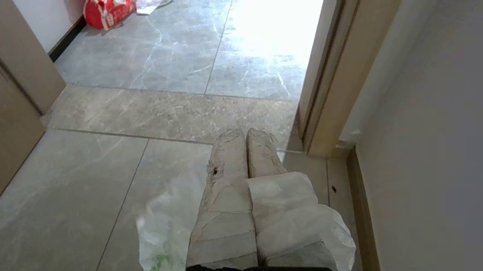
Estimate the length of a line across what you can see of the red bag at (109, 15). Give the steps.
Actual span ≈ 21.9 cm
Edges: (83, 15), (128, 15)
Span in the image = 128 − 83 = 45 px
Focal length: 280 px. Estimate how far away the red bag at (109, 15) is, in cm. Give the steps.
Depth = focal length × actual span ÷ span in the image = 280 × 21.9 ÷ 45 = 136.3 cm
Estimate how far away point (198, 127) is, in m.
0.994
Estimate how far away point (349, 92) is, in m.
0.677
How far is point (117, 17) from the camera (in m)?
1.425
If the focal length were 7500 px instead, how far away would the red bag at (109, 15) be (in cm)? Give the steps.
Depth = focal length × actual span ÷ span in the image = 7500 × 21.9 ÷ 45 = 3650.0 cm
